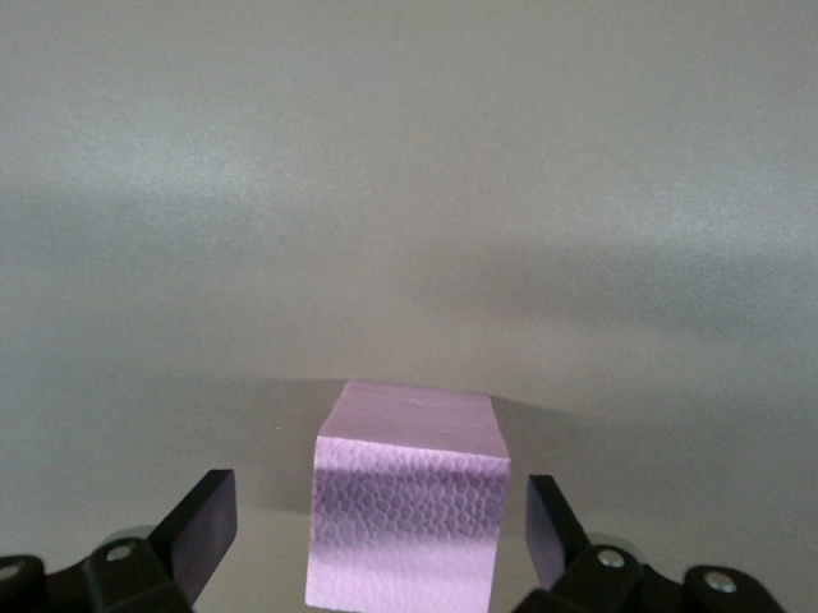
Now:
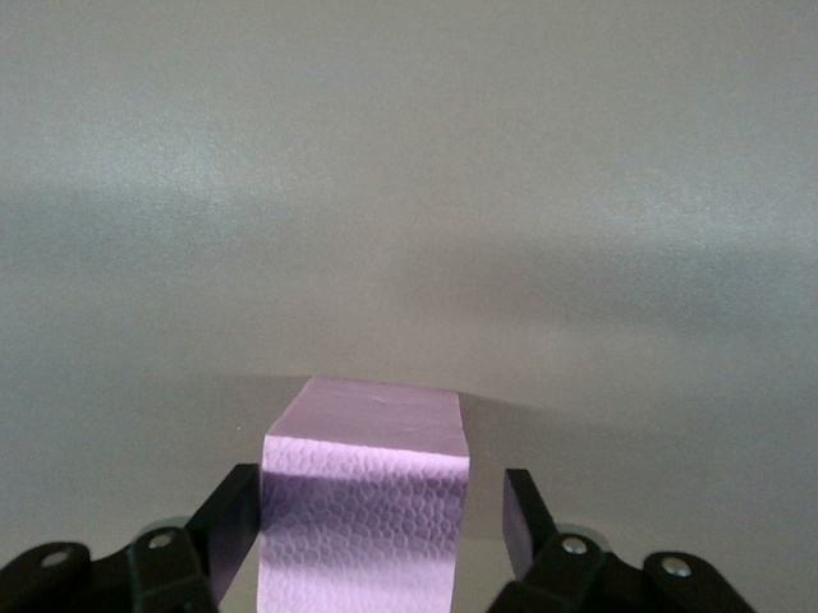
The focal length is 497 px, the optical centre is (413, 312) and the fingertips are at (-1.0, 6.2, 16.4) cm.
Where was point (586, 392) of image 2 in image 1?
[612, 397]
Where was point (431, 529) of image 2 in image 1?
[472, 526]
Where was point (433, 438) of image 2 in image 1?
[474, 440]
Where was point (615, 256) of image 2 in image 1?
[643, 266]
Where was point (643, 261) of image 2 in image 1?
[670, 271]
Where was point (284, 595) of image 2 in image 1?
[331, 587]
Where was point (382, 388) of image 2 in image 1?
[417, 392]
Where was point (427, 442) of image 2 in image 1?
[468, 444]
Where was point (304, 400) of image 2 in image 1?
[346, 402]
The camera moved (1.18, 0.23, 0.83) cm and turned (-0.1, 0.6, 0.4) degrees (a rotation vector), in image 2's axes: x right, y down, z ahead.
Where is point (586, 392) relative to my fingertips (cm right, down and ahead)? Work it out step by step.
Same point in image 1: (612, 397)
Lens distortion: small
Corrected for the turn = (612, 397) rotated by (0.1, -0.6, -0.4) degrees = (607, 394)
Parallax in x = 607 - 586 = 21 px
Pixels from centre = 607 - 413 = 194 px
Depth = (focal length * move right - pixels from centre * move ahead) / parallax = (497 * 1.18 - 194 * 0.83) / 21 = (586.46 - 161.02) / 21 = 425.44 / 21 = 20.3 cm
Right of the camera = (x - centre x) * depth / focal length = (586 - 413) * 20.3 / 497 = 7.1 cm
Down from the camera = (y - centre y) * depth / focal length = (392 - 312) * 20.3 / 497 = 3.3 cm
Offset = (right, down, depth) - fingertips = (7.1, 3.3, 20.3) - (-1.0, 6.2, 16.4) = (8.1, -2.9, 3.9) cm
Would closing now pinch that exact spot? no
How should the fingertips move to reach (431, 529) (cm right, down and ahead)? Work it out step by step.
Same point in image 1: (472, 526)
Lens distortion: small
Corrected for the turn = (472, 526) rotated by (0.1, -0.6, -0.4) degrees = (468, 524)
Parallax in x = 468 - 431 = 37 px
Pixels from centre = 468 - 413 = 55 px
Depth = (focal length * move right - pixels from centre * move ahead) / parallax = (497 * 1.18 - 55 * 0.83) / 37 = (586.46 - 45.65) / 37 = 540.81 / 37 = 14.6 cm
Right of the camera = (x - centre x) * depth / focal length = (431 - 413) * 14.6 / 497 = 0.5 cm
Down from the camera = (y - centre y) * depth / focal length = (529 - 312) * 14.6 / 497 = 6.4 cm
Offset = (right, down, depth) - fingertips = (0.5, 6.4, 14.6) - (-1.0, 6.2, 16.4) = (1.5, 0.2, -1.8) cm
Would closing now pinch that exact spot? yes
